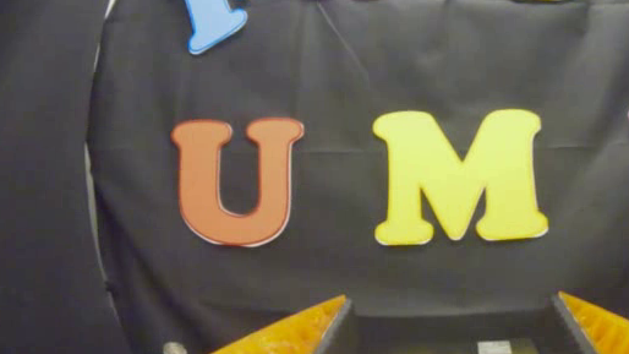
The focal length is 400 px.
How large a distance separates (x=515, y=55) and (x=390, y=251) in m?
0.537

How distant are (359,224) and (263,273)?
0.801ft

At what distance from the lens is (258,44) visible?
0.859m

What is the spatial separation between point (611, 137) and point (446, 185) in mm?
372

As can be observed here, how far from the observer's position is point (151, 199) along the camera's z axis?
0.902 meters

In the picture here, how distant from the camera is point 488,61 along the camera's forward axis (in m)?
0.729

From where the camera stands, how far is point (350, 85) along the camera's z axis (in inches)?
31.63

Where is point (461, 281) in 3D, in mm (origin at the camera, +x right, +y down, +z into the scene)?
(273, 239, 708)

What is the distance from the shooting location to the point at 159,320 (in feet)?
2.940

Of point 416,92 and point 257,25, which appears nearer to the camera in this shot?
point 416,92

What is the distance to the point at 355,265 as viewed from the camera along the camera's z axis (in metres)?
0.770

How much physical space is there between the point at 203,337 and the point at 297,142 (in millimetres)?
580

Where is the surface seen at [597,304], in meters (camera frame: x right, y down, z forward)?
(0.543, 0.322, 0.612)

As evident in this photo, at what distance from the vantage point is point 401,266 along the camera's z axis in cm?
74.6

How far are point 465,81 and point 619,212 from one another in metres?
0.455

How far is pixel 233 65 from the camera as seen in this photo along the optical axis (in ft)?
2.865

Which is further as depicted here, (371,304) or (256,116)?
(256,116)

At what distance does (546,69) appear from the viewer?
0.694m

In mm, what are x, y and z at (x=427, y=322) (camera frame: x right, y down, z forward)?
(201, 335, 712)

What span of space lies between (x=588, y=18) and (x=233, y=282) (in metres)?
1.055

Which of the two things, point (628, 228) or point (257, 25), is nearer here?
point (628, 228)
